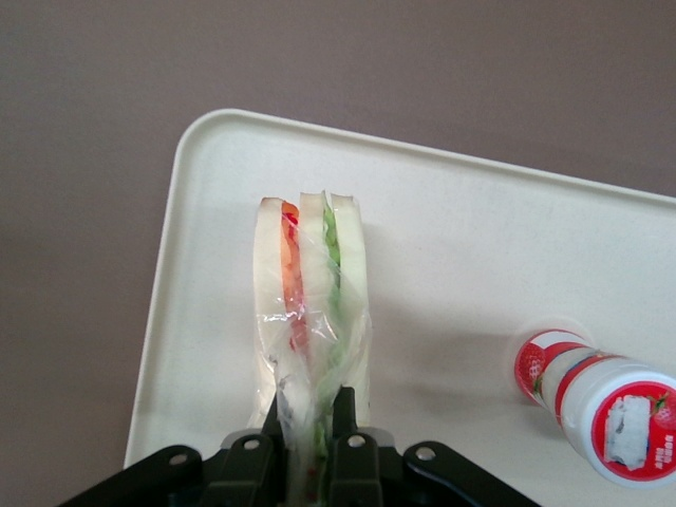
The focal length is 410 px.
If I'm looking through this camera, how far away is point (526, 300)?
Roughly 26.2 centimetres from the viewpoint.
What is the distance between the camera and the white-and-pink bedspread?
I can't tell, because I don't see any white-and-pink bedspread.
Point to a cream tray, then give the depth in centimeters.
(444, 243), 25.9 centimetres
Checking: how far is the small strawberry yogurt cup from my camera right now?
I'd estimate 18.3 centimetres.
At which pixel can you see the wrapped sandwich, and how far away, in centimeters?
(308, 306), 16.6 centimetres
